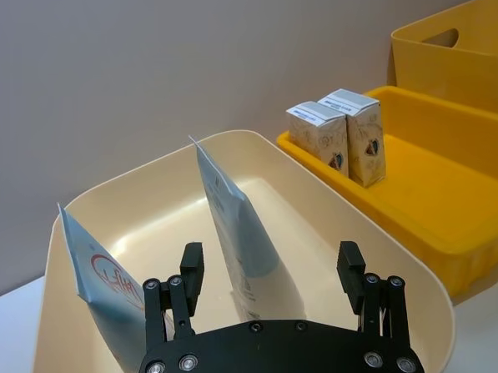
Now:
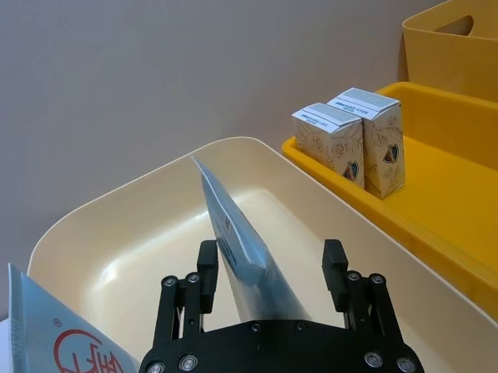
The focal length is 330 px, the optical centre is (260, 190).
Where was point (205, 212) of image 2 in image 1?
[204, 197]
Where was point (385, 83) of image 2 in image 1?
[374, 86]
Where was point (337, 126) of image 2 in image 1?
[323, 120]
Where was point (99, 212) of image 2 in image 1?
[113, 192]
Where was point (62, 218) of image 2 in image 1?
[81, 195]
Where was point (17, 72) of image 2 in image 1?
[50, 65]
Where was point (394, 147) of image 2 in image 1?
[375, 141]
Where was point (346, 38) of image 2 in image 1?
[339, 46]
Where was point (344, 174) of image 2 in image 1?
[329, 164]
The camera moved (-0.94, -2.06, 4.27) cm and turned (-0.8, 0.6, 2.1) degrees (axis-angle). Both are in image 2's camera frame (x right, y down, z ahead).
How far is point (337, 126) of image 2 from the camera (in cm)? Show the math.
In image 1: (323, 120)
Lens distortion: small
Corrected for the turn = (323, 120) rotated by (0.8, -0.6, -2.1) degrees = (317, 113)
Disparity in x = 317 − 337 = -20 px
Pixels from centre = 317 − 260 = 57 px
Depth = (focal length × move right − pixels from centre × move ahead) / disparity = (330 × (-0.94) − 57 × 4.27) / (-20) = (-310.2 − 243.39) / (-20) = -553.59 / (-20) = 27.7 cm
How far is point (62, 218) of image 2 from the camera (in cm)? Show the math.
In image 1: (81, 195)
Lens distortion: small
Corrected for the turn = (81, 195) rotated by (0.8, -0.6, -2.1) degrees = (77, 197)
Disparity in y = 197 − 218 = -21 px
Pixels from centre = 197 − 190 = 7 px
Depth = (focal length × move down − pixels from centre × move ahead) / disparity = (330 × (-2.06) − 7 × 4.27) / (-21) = (-679.8 − 29.89) / (-21) = -709.69 / (-21) = 33.8 cm
